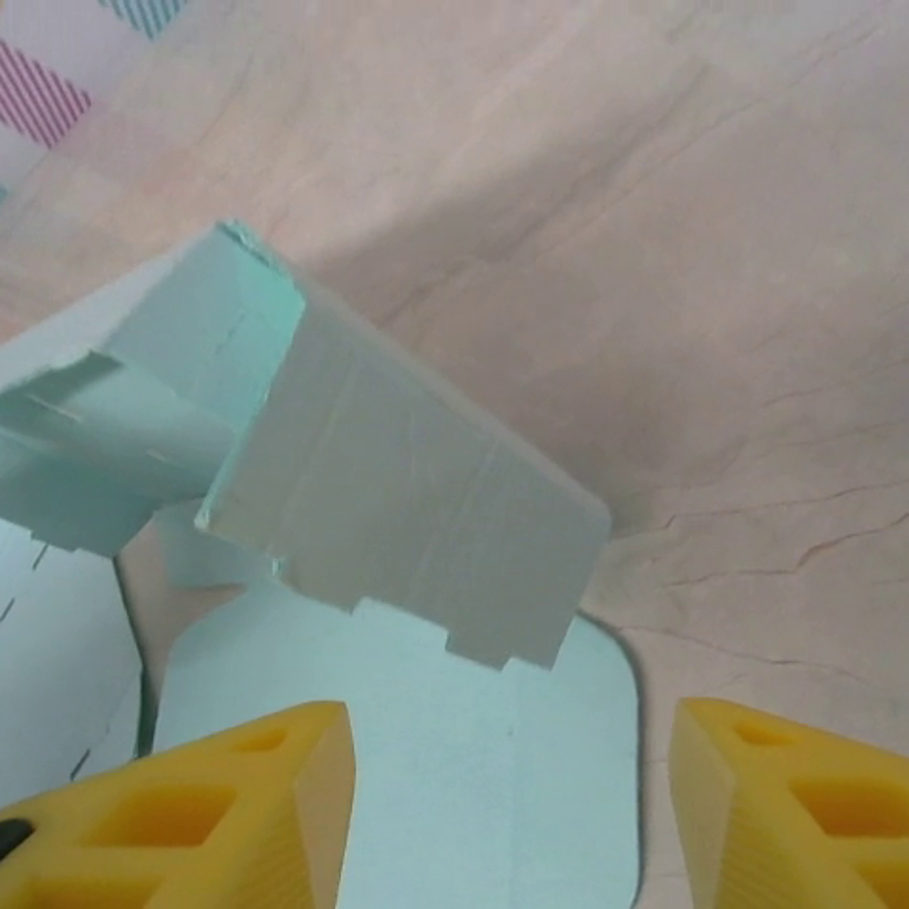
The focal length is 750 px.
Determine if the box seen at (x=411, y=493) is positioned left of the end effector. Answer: yes
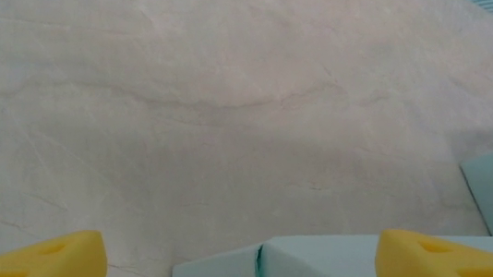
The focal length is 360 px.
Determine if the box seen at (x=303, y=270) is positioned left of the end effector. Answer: no
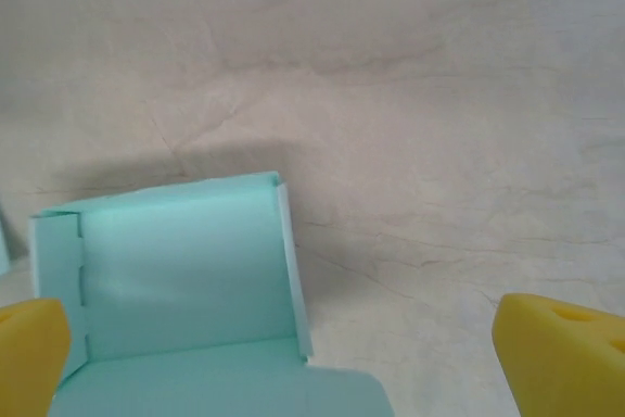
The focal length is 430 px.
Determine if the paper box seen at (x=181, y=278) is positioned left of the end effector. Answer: yes
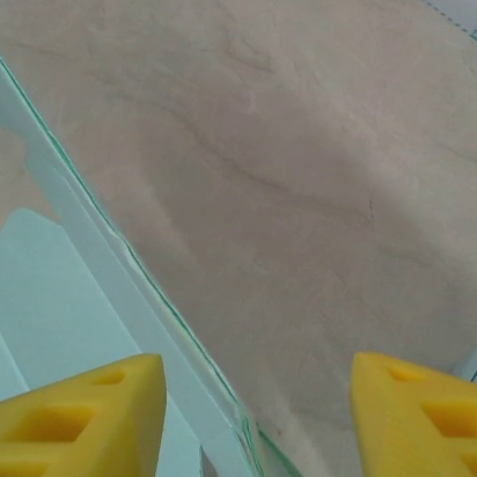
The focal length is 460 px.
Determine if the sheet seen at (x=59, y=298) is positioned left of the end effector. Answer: yes
